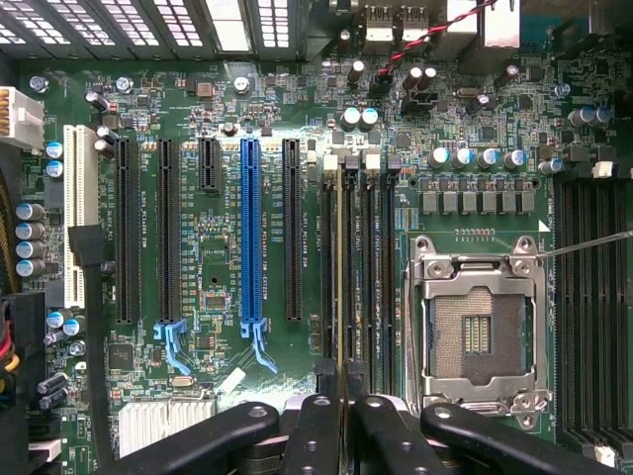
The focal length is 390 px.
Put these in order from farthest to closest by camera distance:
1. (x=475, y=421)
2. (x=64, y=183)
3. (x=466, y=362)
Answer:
(x=466, y=362) → (x=64, y=183) → (x=475, y=421)

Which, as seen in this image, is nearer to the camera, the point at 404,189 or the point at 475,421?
the point at 475,421

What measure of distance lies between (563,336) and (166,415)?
20.8 centimetres

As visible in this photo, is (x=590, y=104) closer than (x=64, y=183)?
No

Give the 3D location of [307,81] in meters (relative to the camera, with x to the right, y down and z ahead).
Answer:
(-0.004, -0.083, 0.202)

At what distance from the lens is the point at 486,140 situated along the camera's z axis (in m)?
0.206

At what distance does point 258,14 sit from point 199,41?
3.6 centimetres

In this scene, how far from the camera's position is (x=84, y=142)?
182 mm

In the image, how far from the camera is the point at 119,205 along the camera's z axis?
0.190 m

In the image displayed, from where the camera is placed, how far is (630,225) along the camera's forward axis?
21.0 cm

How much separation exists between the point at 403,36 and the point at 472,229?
10.3cm

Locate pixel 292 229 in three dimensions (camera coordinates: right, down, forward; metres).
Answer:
(-0.012, -0.007, 0.196)

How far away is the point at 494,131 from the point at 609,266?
9.6 cm

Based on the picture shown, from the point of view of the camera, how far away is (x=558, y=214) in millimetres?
206

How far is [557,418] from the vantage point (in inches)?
8.13

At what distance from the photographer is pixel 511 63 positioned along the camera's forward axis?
0.208 m

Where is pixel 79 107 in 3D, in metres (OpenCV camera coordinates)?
(-0.119, -0.068, 0.195)

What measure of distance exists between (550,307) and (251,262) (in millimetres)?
161

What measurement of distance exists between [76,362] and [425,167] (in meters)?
0.205

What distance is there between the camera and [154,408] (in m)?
0.189

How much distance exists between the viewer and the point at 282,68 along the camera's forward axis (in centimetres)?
20.1

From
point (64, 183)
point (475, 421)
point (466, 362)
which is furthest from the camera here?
point (466, 362)

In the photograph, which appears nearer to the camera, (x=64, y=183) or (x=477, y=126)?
(x=64, y=183)
